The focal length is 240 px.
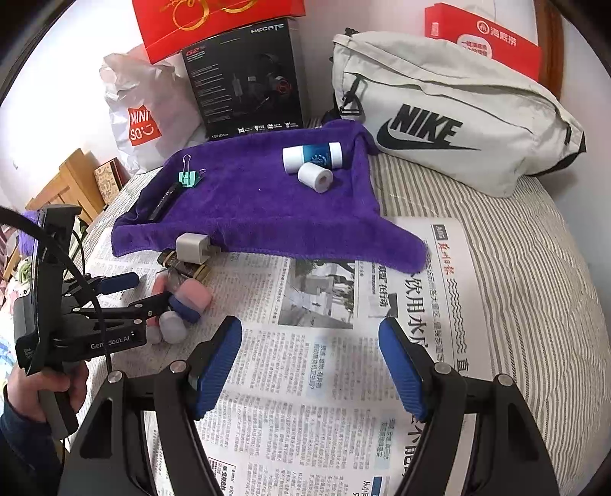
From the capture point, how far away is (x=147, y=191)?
29.7 centimetres

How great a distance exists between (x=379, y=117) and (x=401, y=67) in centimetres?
8.8

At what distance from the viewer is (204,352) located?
0.262 ft

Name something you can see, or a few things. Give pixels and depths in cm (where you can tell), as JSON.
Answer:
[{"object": "purple towel", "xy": [264, 206], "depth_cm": 26.9}, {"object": "white charger cube", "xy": [193, 248], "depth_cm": 21.2}, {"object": "grey Nike bag", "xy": [451, 115], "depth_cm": 20.7}, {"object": "striped bedding", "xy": [535, 286]}]

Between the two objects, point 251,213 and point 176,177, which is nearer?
point 251,213

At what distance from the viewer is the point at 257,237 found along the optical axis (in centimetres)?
21.8

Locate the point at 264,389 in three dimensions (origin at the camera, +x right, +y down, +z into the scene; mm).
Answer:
(-33, 95, 151)

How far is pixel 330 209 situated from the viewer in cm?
25.1

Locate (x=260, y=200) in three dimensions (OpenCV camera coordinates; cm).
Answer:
(-6.1, -7.3, 27.7)

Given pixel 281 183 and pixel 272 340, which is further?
pixel 281 183

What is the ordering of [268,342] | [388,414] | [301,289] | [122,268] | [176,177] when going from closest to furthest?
1. [388,414]
2. [268,342]
3. [301,289]
4. [122,268]
5. [176,177]

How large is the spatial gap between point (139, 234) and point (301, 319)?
0.232 meters

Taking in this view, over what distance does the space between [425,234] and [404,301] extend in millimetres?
78

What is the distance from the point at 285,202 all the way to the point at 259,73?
272mm

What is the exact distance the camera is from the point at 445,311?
168 mm

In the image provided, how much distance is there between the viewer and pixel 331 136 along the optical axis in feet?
1.038

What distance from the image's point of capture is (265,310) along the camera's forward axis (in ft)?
0.638

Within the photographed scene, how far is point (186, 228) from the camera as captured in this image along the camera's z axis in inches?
8.84
